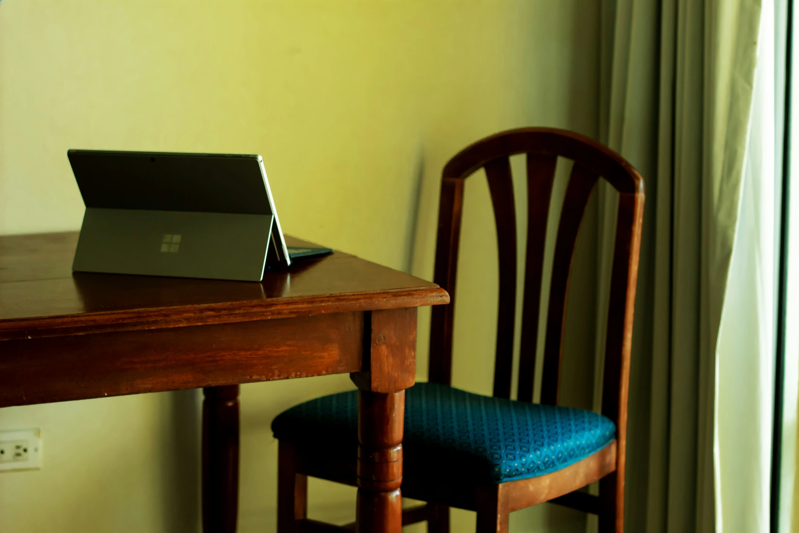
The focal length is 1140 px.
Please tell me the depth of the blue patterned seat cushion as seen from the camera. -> 185 cm
